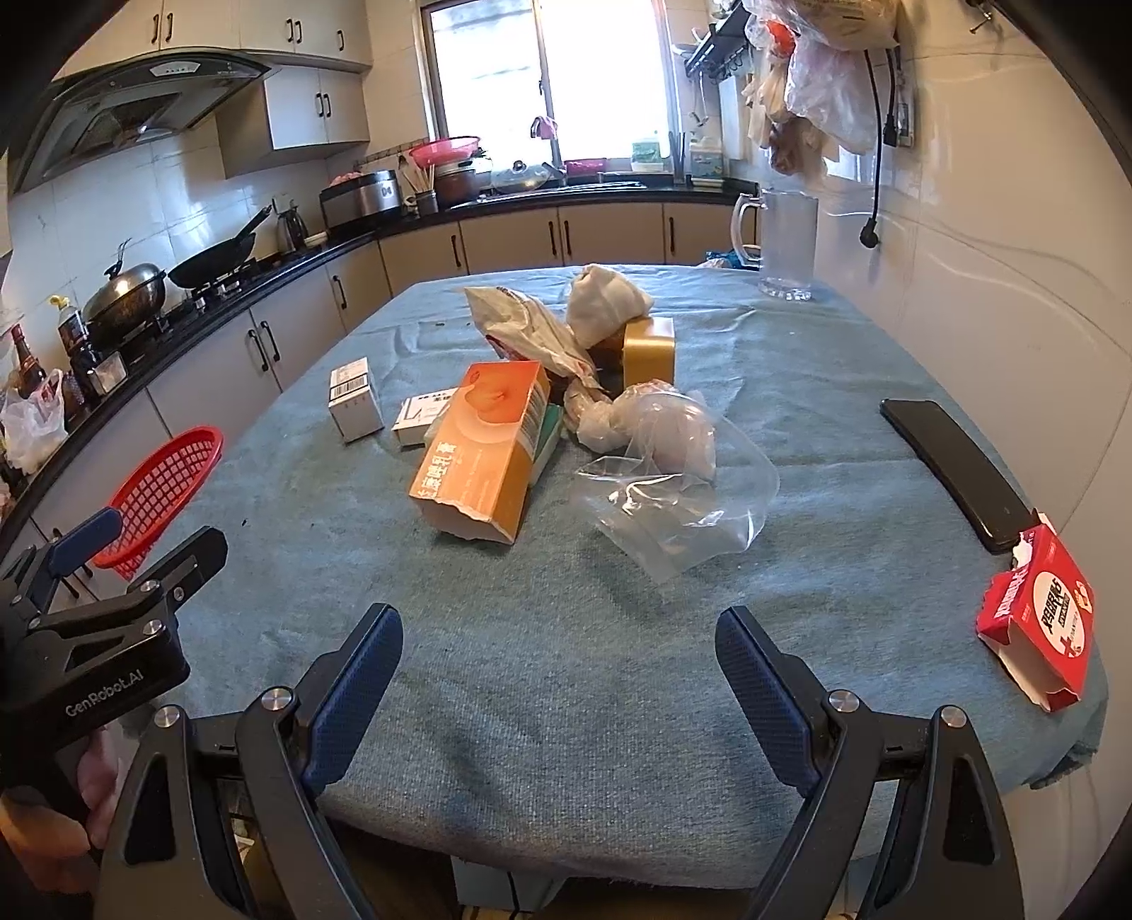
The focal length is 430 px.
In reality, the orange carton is 57 mm wide.
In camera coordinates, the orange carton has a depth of 218 mm.
